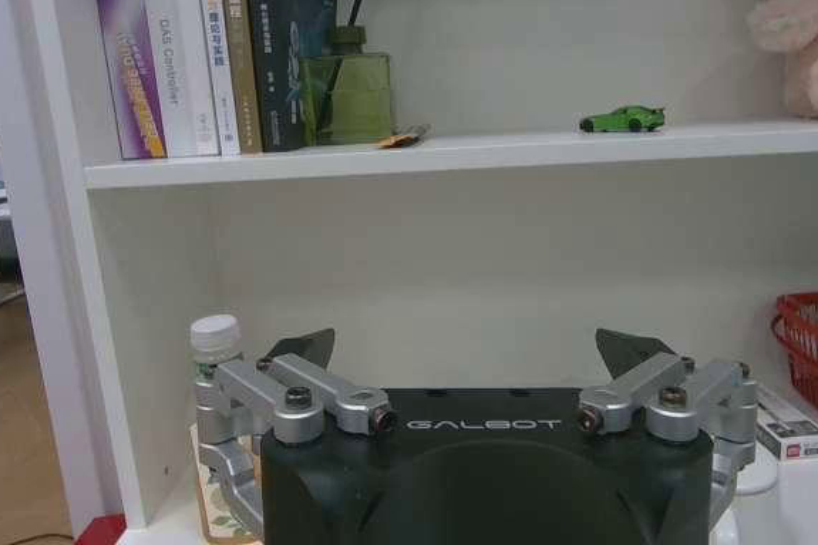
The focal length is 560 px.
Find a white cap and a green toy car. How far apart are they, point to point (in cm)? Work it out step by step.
White cap: pixel (215, 335), depth ≈ 48.1 cm
Green toy car: pixel (629, 118), depth ≈ 52.8 cm
Offset across the image ≈ 42.1 cm
Depth offset = 52.8 - 48.1 = 4.7 cm
Total distance = sqrt(offset across the image^2 + depth offset^2) = sqrt(42.1^2 + 4.7^2) = 42.4 cm
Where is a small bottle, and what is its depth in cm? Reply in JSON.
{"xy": [344, 86], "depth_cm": 56.3}
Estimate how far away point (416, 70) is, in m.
0.68
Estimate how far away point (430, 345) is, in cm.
75.1
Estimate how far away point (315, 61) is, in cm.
56.0
